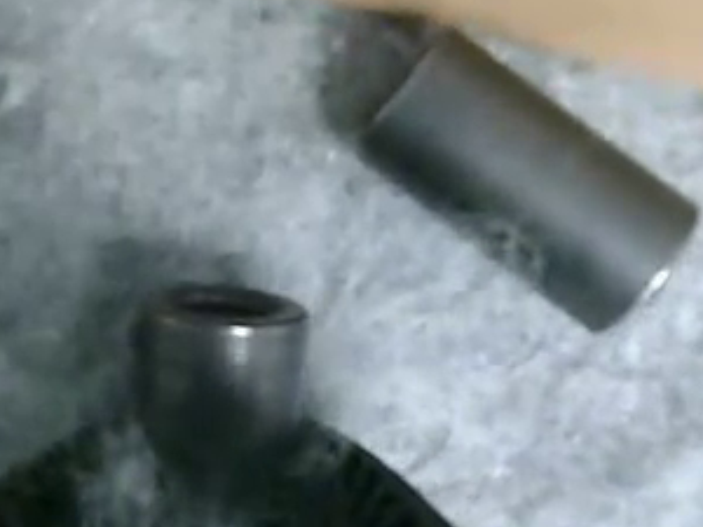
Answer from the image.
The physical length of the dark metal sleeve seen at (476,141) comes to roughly 3 cm.
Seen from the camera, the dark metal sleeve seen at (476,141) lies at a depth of 11 cm.
